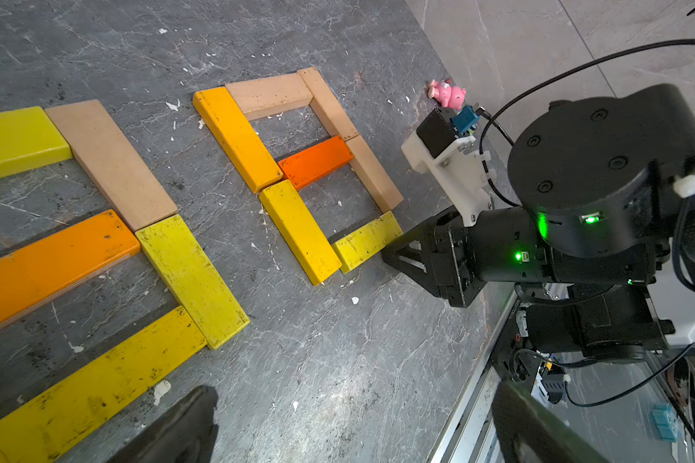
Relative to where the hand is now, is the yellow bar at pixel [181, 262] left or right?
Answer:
left
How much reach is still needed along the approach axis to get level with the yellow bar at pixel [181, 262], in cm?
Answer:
10.7 cm
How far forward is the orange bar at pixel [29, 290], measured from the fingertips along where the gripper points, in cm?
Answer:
6.3 cm
